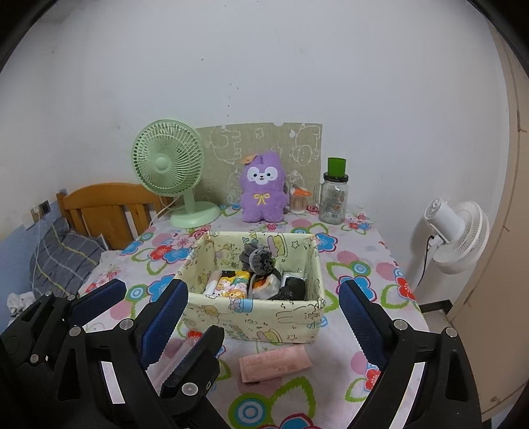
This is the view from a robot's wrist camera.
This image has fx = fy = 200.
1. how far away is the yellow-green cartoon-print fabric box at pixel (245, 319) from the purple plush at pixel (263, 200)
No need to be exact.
39 centimetres.
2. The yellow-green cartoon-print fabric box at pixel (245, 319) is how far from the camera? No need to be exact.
23 centimetres.
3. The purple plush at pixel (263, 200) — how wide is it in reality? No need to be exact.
13 centimetres.
